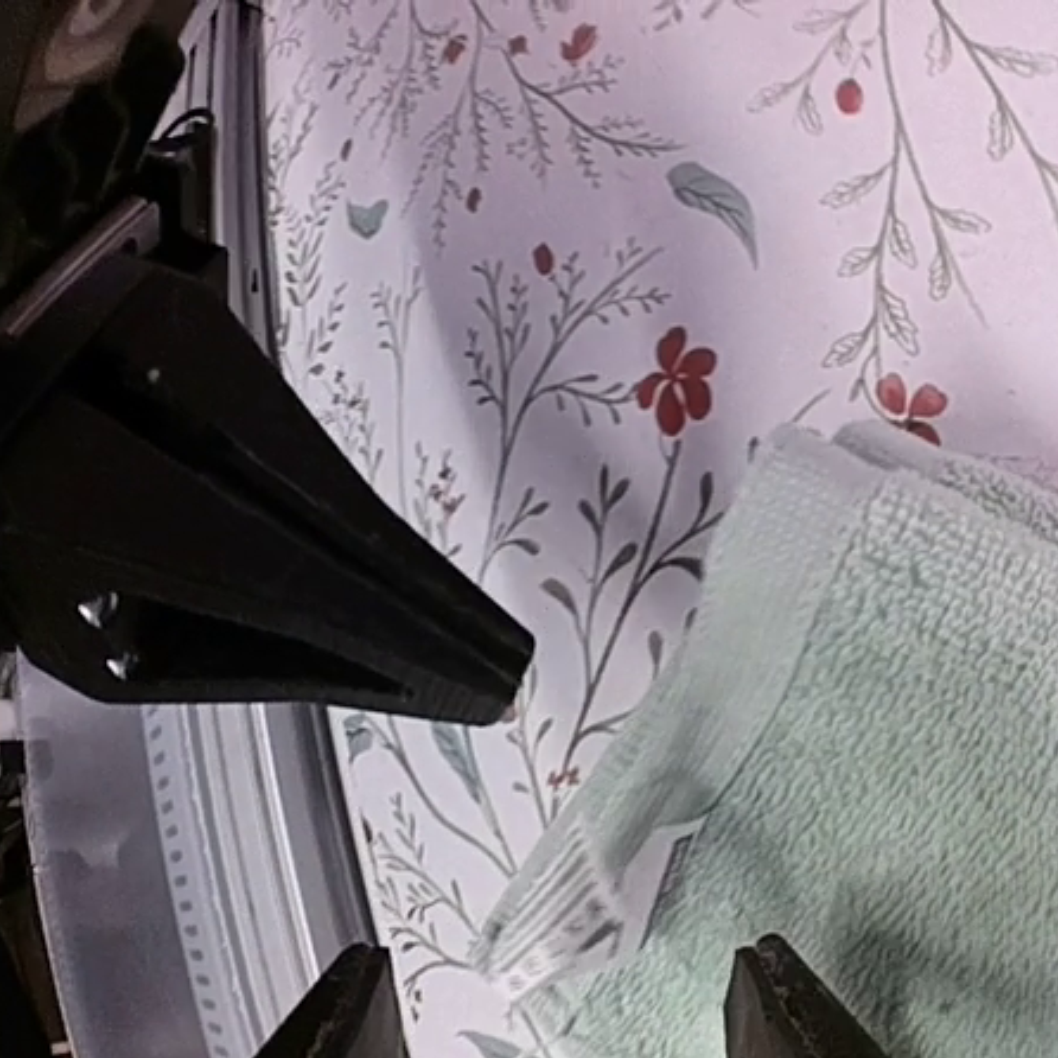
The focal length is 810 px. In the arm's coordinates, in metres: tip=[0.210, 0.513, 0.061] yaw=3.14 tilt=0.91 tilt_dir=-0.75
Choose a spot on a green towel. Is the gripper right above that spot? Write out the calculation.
Green towel: pixel (988, 765)
Where the gripper would land: (697, 919)
Gap right in the image: about 0.046 m
Gap up in the image: about 0.026 m
Image right, in the arm's axes = (cos(yaw), sin(yaw)) = (cos(3.14), sin(3.14)) = (-1.000, 0.002)
Image up, in the arm's axes = (-sin(yaw), cos(yaw)) = (-0.002, -1.000)
Move = gap right * image right + gap up * image up = 0.046 * (-1.000, 0.002) + 0.026 * (-0.002, -1.000) = (-0.046, -0.026) m
New position = tip + move = (0.210, 0.513) + (-0.046, -0.026) = (0.164, 0.487) m
Distance to move = sqrt((-0.046)^2 + (-0.026)^2) = 0.053 m
Lined up (within 0.02 m)? 0.053 >= 0.02, so no
